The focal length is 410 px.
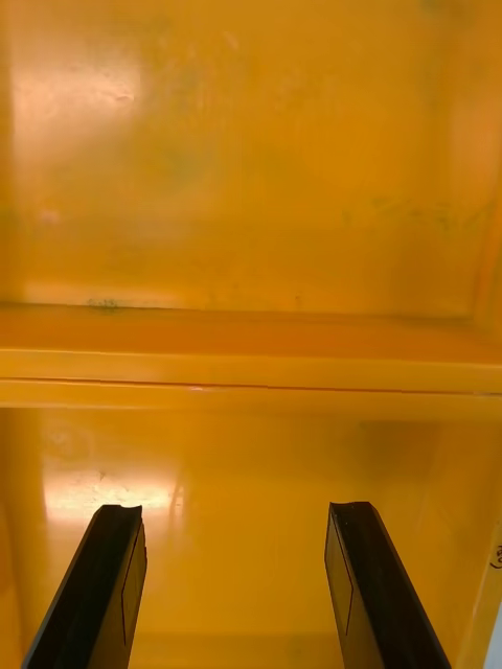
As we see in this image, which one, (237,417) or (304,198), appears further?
(237,417)

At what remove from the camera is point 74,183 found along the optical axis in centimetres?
23.0

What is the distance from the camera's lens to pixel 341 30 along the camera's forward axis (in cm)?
21.1

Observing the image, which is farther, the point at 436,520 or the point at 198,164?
the point at 436,520

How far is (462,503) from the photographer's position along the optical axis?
254 mm

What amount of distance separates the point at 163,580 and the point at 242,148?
1.012 ft

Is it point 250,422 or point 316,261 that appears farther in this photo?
point 250,422

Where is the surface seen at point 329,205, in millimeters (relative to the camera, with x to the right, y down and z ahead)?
(51, -68, 236)

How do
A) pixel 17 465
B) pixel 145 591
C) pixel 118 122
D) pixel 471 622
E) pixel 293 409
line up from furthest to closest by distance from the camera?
pixel 145 591
pixel 17 465
pixel 471 622
pixel 118 122
pixel 293 409

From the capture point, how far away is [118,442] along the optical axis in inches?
10.84

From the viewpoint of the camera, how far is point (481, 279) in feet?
0.812

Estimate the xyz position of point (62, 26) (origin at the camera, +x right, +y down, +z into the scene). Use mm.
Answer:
(-92, -153, 209)

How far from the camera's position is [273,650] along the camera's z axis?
0.331m

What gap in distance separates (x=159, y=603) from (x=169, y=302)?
240 mm

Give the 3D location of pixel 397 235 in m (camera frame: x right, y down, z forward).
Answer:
(0.092, -0.052, 0.241)

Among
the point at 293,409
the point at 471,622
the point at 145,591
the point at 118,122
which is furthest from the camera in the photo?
the point at 145,591

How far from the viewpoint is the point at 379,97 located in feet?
0.723

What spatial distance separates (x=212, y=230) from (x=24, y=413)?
0.565ft

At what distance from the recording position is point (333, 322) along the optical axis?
24.7 centimetres

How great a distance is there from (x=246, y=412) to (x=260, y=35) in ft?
0.636

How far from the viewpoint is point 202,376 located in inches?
7.68

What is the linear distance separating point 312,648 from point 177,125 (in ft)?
1.309

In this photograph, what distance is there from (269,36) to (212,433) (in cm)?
23.4
